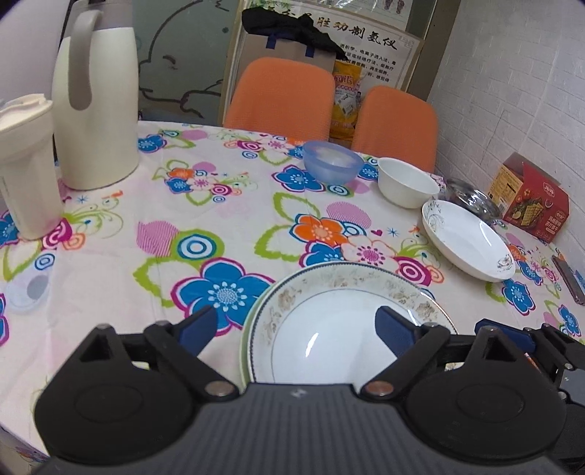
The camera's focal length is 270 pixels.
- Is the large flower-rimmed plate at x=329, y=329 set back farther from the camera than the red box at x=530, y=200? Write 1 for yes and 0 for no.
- 0
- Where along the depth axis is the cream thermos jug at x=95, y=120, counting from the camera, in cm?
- 22.7 cm
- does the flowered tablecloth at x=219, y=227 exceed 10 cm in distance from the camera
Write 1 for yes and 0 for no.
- 1
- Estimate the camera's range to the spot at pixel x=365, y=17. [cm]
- 99.7 cm
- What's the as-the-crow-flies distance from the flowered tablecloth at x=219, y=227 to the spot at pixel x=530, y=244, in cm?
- 67.4 cm
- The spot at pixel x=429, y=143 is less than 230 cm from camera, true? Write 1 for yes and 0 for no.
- 1
